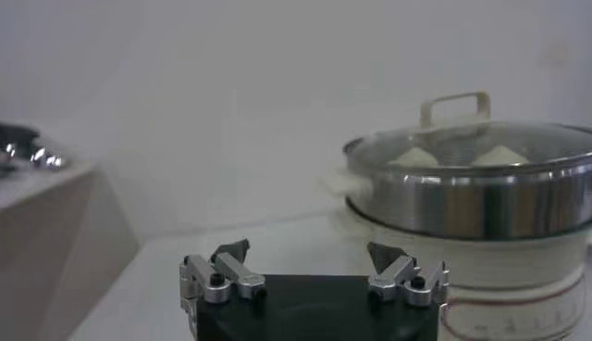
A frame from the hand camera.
Prompt: Need the closer of the steamer near [477, 200] and the spot at pixel [232, 173] to the camera.
Response: steamer near [477, 200]

Prompt: Which one is farther, camera-wise: the spot at pixel [521, 170] or the spot at pixel [122, 225]?
Response: spot at pixel [122, 225]

Prompt: Find the real distance, not the image one, between the steamer near [477, 200] and the spot at pixel [125, 83]. In inches, please. Just the number.
Response: 28.0

Prompt: In the actual world, the spot at pixel [319, 195] is how far from the spot at pixel [122, 225]? In inches, please. Just the number.
Response: 19.3

